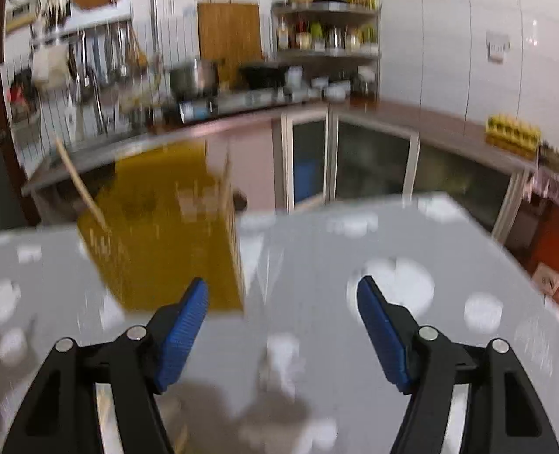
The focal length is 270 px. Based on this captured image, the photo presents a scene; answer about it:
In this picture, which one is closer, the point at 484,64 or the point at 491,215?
the point at 491,215

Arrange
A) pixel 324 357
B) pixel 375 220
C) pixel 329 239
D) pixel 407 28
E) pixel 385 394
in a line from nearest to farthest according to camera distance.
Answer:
pixel 385 394
pixel 324 357
pixel 329 239
pixel 375 220
pixel 407 28

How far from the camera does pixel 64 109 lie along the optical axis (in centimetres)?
99.4

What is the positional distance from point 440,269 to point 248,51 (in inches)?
67.53

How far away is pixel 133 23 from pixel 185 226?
1526 millimetres

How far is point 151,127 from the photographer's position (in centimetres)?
109.4

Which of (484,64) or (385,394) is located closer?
(385,394)

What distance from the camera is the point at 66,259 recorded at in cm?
34.3

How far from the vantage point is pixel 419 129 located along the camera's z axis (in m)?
1.00

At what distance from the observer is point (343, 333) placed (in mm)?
257

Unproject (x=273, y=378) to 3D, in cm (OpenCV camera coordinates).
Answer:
(-0.5, 14.0, 22.1)

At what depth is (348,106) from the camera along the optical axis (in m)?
1.32

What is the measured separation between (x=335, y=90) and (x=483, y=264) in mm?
1476

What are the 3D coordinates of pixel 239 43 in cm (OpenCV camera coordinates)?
(-25.8, -116.0, 141.1)

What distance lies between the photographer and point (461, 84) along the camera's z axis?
1.15 m

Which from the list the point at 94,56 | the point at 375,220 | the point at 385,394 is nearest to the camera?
the point at 385,394

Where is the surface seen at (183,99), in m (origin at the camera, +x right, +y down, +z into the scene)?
(-0.456, -0.594, 1.113)

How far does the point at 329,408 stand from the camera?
19.2 cm

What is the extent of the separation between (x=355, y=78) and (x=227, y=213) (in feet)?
5.89

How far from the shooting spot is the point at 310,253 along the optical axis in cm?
35.6

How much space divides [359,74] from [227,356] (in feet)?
6.09

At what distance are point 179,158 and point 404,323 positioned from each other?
0.825 feet

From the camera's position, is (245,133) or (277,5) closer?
(245,133)
